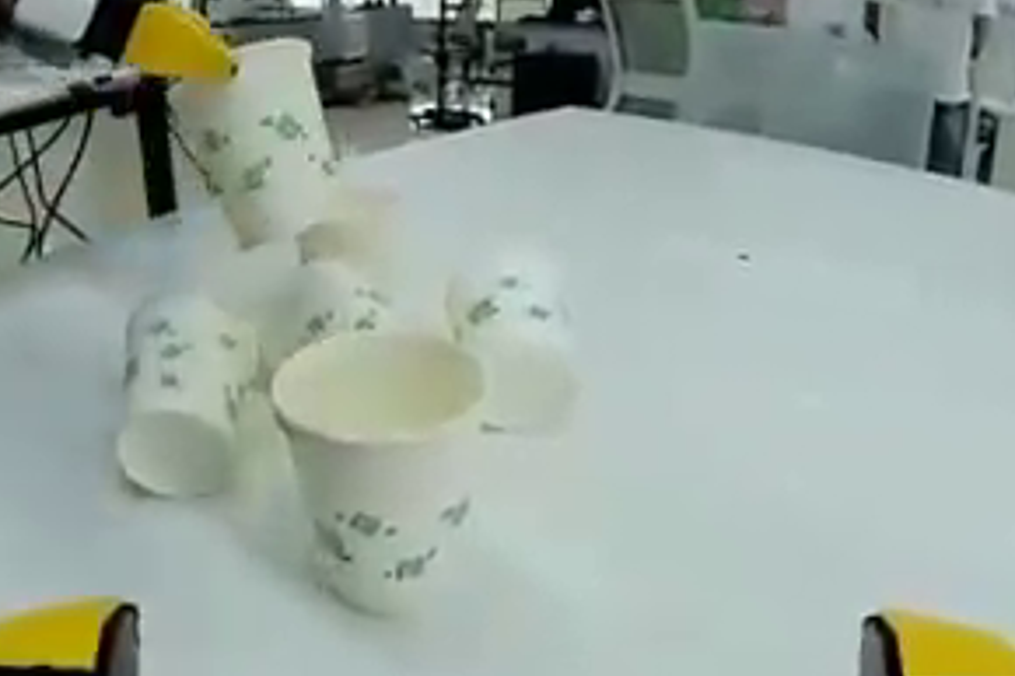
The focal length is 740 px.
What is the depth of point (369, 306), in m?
0.35
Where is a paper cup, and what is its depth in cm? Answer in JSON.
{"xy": [253, 131], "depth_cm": 29.6}
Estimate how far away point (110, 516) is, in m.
0.29
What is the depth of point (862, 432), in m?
0.36
